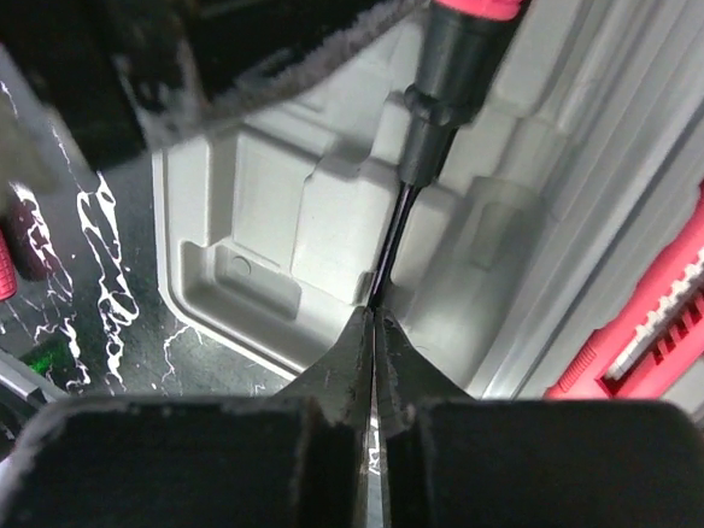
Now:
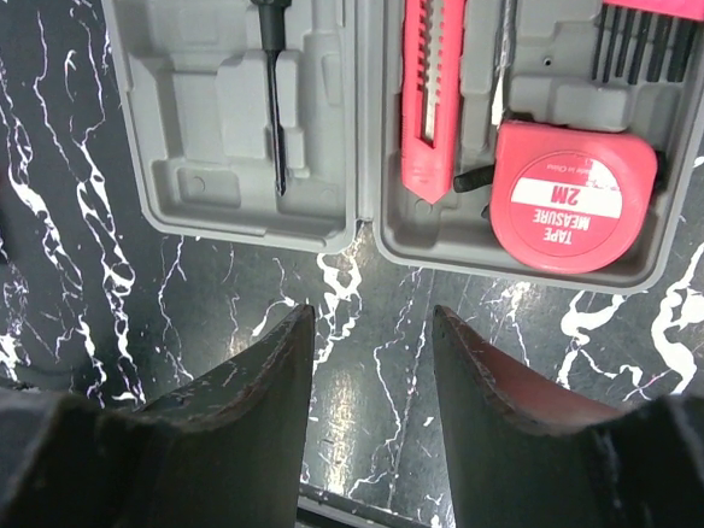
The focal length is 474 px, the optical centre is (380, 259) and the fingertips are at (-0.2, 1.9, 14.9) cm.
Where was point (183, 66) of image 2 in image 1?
[259, 123]
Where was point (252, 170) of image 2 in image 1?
[327, 297]
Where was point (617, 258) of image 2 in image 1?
out of view
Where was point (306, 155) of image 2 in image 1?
[412, 311]
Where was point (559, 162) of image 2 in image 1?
out of view
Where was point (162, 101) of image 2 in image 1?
[214, 174]
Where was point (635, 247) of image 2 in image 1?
out of view
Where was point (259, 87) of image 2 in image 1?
[374, 219]
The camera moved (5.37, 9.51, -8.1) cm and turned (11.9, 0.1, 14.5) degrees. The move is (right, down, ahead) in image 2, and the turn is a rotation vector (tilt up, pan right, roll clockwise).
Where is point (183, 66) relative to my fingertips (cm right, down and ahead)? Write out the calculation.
In image 1: (259, 123)
Lens distortion: small
Without the rotation = (259, 123) rotated by (-11.9, -0.1, -14.5) degrees = (245, 257)
Shift in y = 257 - 66 = 191 px
Pixels from centre = 257 - 259 = -2 px
Depth = (focal length * move down - pixels from centre * move ahead) / shift = (474 * 9.51 - (-2) * (-8.1)) / 191 = (4507.74 - 16.2) / 191 = 4491.54 / 191 = 23.5 cm
Right of the camera ~ -9.9 cm
Down from the camera ~ -9.7 cm
From the fingertips = (right, down, depth) - fingertips = (-9.9, -9.7, 23.5) - (-0.2, 1.9, 14.9) = (-9.7, -11.6, 8.6) cm
Would the fingertips close on that exact spot? no
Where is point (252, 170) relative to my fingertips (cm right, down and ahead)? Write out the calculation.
In image 1: (327, 297)
Lens distortion: small
Without the rotation = (327, 297) rotated by (-11.9, -0.1, -14.5) degrees = (348, 411)
Shift in y = 411 - 170 = 241 px
Pixels from centre = 411 - 259 = 152 px
Depth = (focal length * move down - pixels from centre * move ahead) / shift = (474 * 9.51 - 152 * (-8.1)) / 241 = (4507.74 - (-1231.2)) / 241 = 5738.94 / 241 = 23.8 cm
Right of the camera = (x - centre x) * depth / focal length = (252 - 380) * 23.8 / 474 = -6.4 cm
Down from the camera = (y - centre y) * depth / focal length = (170 - 259) * 23.8 / 474 = -4.5 cm
From the fingertips = (right, down, depth) - fingertips = (-6.4, -4.5, 23.8) - (-0.2, 1.9, 14.9) = (-6.2, -6.4, 8.9) cm
Would the fingertips close on that exact spot? no
